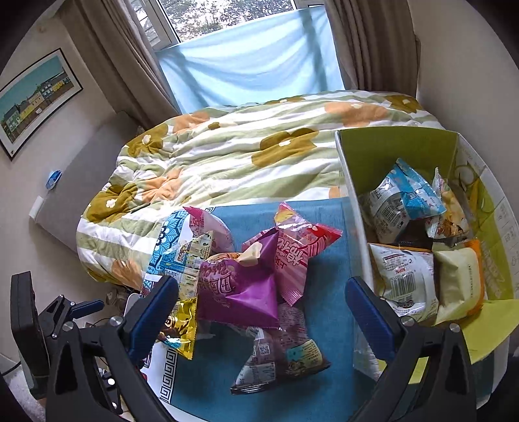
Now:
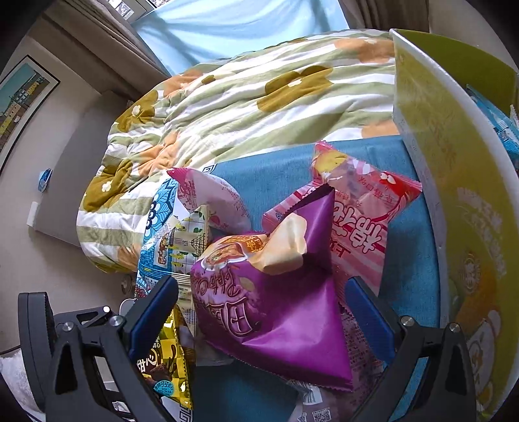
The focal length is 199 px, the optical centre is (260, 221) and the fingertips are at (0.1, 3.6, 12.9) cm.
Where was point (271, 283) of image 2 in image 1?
[242, 270]
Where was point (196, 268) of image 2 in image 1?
[204, 263]
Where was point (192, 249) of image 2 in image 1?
[200, 255]
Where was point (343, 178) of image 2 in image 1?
[286, 226]
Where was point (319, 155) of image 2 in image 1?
[279, 212]
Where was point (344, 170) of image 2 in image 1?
[289, 222]
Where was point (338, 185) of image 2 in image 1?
[283, 229]
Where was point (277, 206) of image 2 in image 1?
[251, 239]
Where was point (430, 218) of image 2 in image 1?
[349, 254]
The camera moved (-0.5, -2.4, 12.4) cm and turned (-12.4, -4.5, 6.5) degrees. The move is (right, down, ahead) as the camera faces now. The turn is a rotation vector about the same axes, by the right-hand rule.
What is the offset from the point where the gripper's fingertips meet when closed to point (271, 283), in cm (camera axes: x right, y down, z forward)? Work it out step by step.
In image 1: (242, 270)
Lens distortion: small
Corrected for the turn = (242, 270) rotated by (12.4, 4.5, -6.5) degrees = (261, 227)
Shift in y = 227 − 283 = -56 px
Pixels from centre = 227 − 221 = 6 px
Depth = (focal length × move down − pixels from centre × move ahead) ÷ shift = (199 × (-2.4) − 6 × 12.4) ÷ (-56) = (-477.6 − 74.4) ÷ (-56) = -552 ÷ (-56) = 9.9 cm
Right of the camera = (x − centre x) × depth ÷ focal length = (271 − 260) × 9.9 ÷ 199 = 0.5 cm
Down from the camera = (y − centre y) × depth ÷ focal length = (283 − 221) × 9.9 ÷ 199 = 3.1 cm
Offset = (right, down, depth) − fingertips = (0.5, 3.1, 9.9) − (0.1, 3.6, 12.9) = (0.4, -0.5, -3.0) cm
Between the fingers? maybe
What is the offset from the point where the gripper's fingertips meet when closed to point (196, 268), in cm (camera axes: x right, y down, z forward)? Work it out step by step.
In image 1: (204, 263)
Lens distortion: small
Corrected for the turn = (204, 263) rotated by (12.4, 4.5, -6.5) degrees = (224, 224)
Shift in y = 224 − 268 = -44 px
Pixels from centre = 224 − 221 = 3 px
Depth = (focal length × move down − pixels from centre × move ahead) ÷ shift = (199 × (-2.4) − 3 × 12.4) ÷ (-44) = (-477.6 − 37.2) ÷ (-44) = -514.8 ÷ (-44) = 11.7 cm
Right of the camera ≈ -4.0 cm
Down from the camera ≈ 2.9 cm
Offset = (right, down, depth) − fingertips = (-4.0, 2.9, 11.7) − (0.1, 3.6, 12.9) = (-4.1, -0.7, -1.2) cm
Between the fingers? maybe
